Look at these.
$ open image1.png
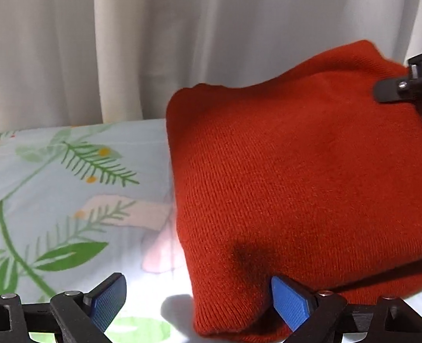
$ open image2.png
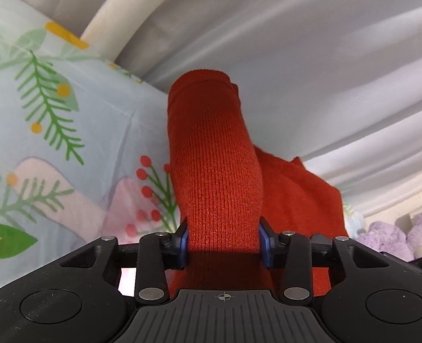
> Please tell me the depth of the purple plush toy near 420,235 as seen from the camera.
About 19.5 inches.
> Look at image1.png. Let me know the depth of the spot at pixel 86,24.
About 13.1 inches.
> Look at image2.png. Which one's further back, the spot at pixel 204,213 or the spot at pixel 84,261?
The spot at pixel 204,213.
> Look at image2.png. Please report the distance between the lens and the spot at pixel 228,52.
About 12.2 inches.
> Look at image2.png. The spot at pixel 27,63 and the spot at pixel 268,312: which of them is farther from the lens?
The spot at pixel 27,63.
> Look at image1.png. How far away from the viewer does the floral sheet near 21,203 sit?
About 9.8 inches.
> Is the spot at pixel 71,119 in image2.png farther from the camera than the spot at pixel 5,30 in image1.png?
No.
